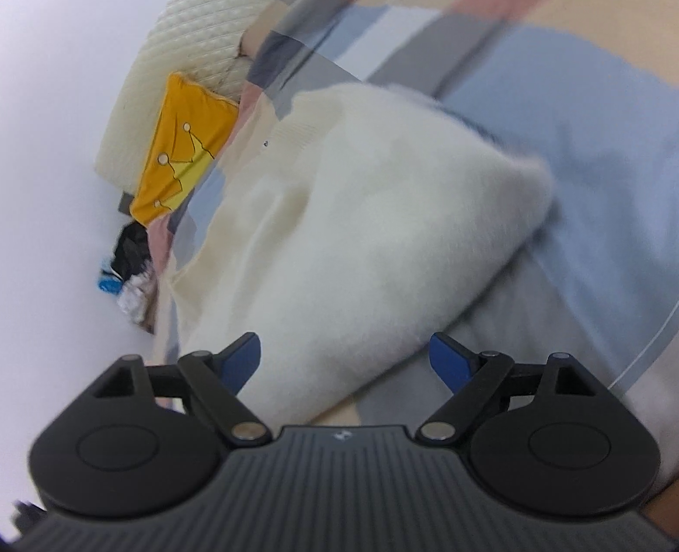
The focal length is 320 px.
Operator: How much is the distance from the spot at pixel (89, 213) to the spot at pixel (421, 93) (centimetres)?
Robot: Around 166.7 centimetres.
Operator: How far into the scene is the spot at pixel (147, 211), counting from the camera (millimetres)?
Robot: Somewhere near 1055 millimetres.
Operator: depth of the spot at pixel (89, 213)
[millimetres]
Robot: Depth: 1248 millimetres.
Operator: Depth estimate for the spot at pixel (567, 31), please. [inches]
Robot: 6.0 inches, roughly.
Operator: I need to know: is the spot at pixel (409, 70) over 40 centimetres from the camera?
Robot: no
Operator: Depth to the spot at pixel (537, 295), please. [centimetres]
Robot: The spot at pixel (537, 295) sits about 14.0 centimetres away.
